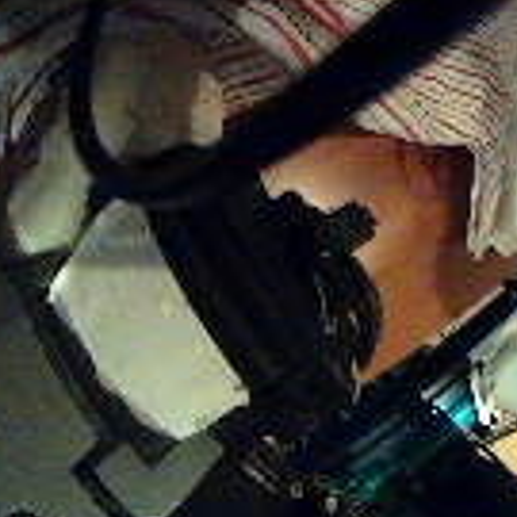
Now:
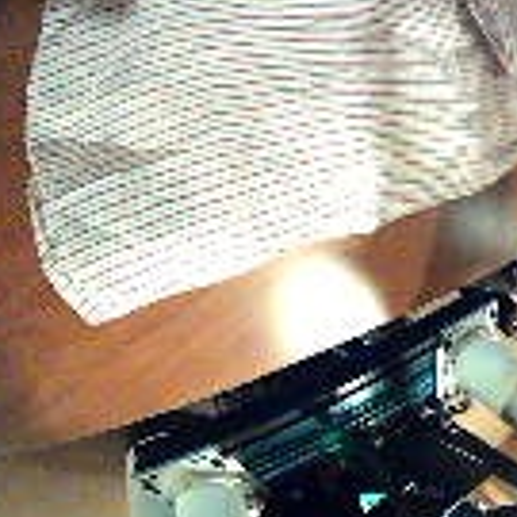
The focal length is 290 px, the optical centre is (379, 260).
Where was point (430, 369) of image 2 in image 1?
[464, 398]
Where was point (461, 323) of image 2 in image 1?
[490, 338]
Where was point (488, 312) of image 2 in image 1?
out of view
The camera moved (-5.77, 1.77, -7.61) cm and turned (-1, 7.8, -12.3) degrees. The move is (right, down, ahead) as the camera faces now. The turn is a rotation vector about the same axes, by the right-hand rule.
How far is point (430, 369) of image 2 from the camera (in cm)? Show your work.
Match in image 1: (464, 398)
Lens distortion: too large to triangulate
Depth by eye: about 44.9 cm
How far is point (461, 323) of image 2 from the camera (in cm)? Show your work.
Match in image 1: (490, 338)
Lens distortion: too large to triangulate
Depth by eye: about 43.5 cm
